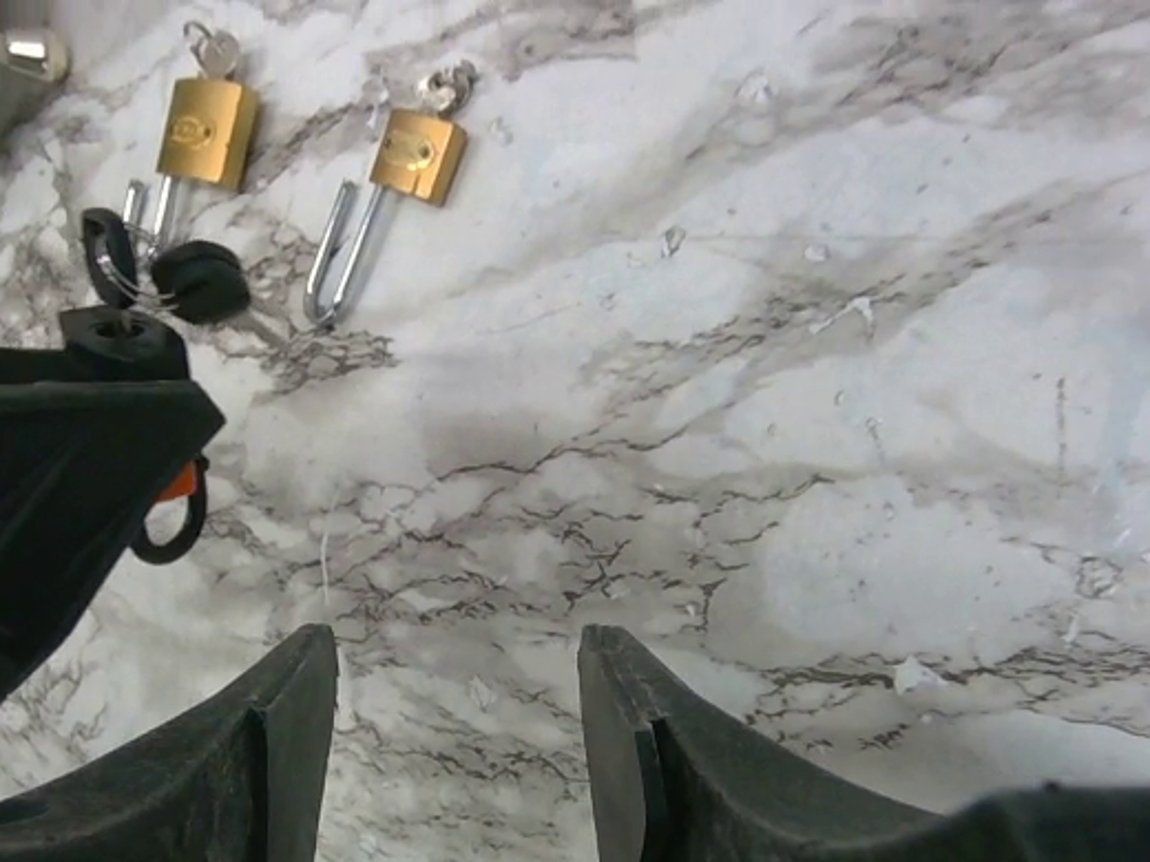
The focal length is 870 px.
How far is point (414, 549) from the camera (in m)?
0.290
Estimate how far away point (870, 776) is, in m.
0.206
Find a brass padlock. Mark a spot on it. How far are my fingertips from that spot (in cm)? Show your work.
Where the fingertips would meet: at (457, 641), depth ≈ 14.9 cm
Brass padlock: at (421, 144), depth ≈ 28.7 cm
Ahead = object depth - fingertip depth = 28.7 - 14.9 = 13.8 cm
Right of the fingertips ≈ -1.8 cm
Down from the fingertips ≈ -14.7 cm
Distance = √(ahead² + right² + down²) = √(13.8² + (-1.8)² + (-14.7)²) = 20.2 cm
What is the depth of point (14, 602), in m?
0.185
